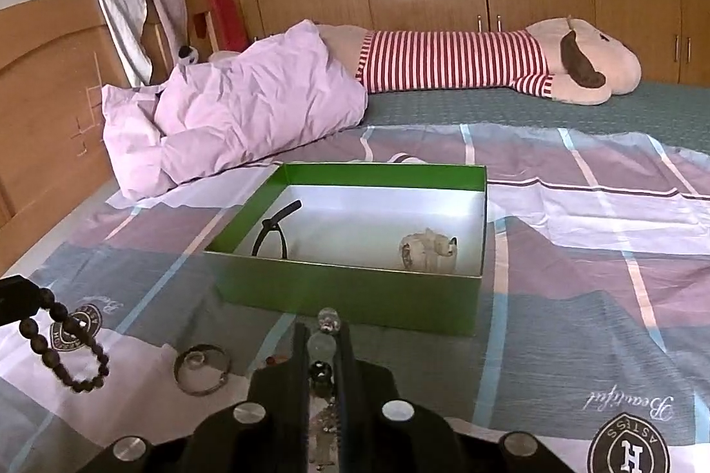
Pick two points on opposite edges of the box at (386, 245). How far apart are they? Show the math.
Physical span ≈ 28.7 cm
Opposite edges: (216, 235), (483, 251)
Apparent span = √((483 − 216)² + (251 − 235)²) = 267 px
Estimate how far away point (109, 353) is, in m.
0.386
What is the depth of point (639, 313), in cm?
29.6
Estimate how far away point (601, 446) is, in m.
0.212
